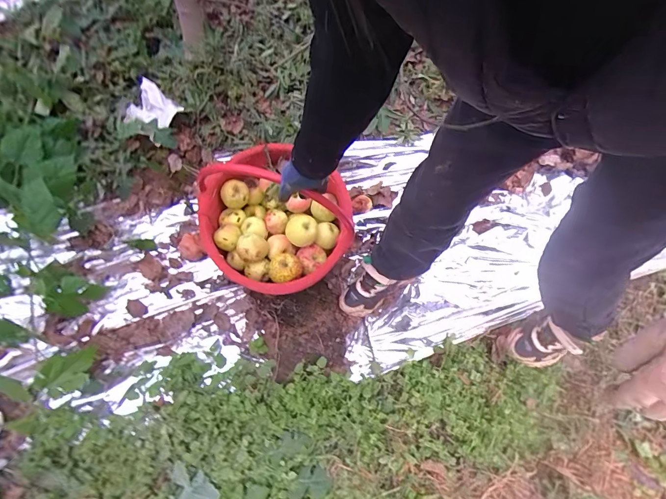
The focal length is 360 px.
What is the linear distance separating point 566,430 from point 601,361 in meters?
0.20

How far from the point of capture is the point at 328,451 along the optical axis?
2.665 feet

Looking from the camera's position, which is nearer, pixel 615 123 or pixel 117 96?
pixel 615 123

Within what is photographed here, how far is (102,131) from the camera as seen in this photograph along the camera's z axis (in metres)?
1.08

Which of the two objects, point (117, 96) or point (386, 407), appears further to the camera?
point (117, 96)

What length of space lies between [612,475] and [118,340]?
3.980ft

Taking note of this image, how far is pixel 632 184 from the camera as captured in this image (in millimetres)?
504

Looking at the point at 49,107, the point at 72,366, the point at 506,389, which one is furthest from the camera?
the point at 49,107

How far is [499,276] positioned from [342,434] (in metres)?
0.59

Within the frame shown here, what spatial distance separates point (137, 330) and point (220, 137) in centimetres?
59.6

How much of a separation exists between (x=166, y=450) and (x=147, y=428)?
6.5cm

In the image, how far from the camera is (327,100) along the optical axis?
46.4 centimetres

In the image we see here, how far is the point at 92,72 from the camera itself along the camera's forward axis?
4.137 ft

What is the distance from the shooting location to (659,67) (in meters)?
0.18

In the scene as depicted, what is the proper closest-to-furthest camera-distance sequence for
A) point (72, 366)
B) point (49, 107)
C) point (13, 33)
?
1. point (72, 366)
2. point (49, 107)
3. point (13, 33)

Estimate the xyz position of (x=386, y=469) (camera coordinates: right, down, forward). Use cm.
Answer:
(11.9, 49.0, 80.8)

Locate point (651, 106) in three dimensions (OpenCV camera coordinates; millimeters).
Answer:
(181, -81, 207)

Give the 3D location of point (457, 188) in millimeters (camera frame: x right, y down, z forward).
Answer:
(204, -99, 596)

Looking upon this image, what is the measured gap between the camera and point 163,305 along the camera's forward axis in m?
0.97

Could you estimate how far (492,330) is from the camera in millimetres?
944

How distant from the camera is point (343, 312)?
0.97m

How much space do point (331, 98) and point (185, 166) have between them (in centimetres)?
75.9

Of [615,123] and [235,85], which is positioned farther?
[235,85]
